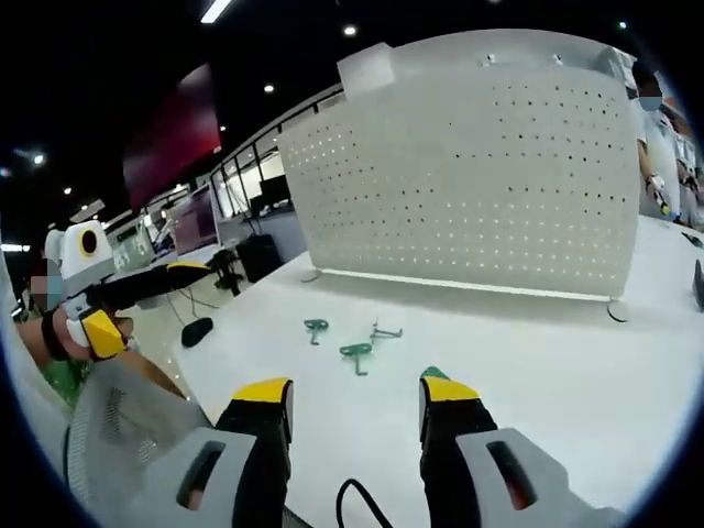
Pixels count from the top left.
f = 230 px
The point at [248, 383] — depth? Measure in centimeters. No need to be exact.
30 cm

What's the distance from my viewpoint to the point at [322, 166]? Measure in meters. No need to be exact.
0.45 m

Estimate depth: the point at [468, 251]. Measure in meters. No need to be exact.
0.36 m

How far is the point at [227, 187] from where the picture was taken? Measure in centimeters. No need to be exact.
532 cm

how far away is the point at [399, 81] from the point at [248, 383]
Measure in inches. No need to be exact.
21 in

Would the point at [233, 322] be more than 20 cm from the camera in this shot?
Yes

